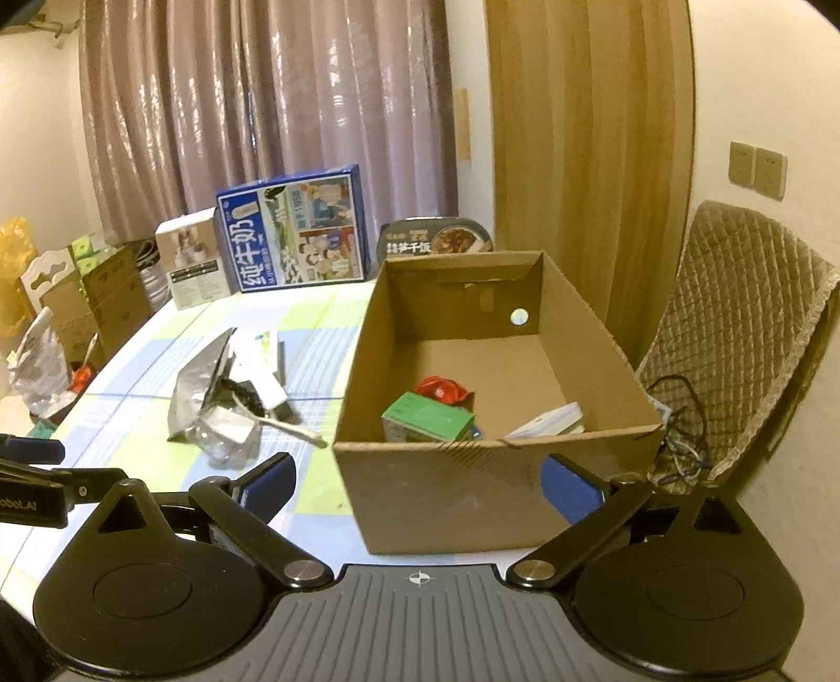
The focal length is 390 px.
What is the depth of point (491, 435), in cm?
40.6
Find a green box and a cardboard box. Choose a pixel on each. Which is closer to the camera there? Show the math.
Green box: at (415, 417), depth ≈ 26.5 cm
Cardboard box: at (441, 316), depth ≈ 54.1 cm
Comparison: 26.5 < 54.1
Closer: green box
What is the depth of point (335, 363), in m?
0.542
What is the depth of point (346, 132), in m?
1.384
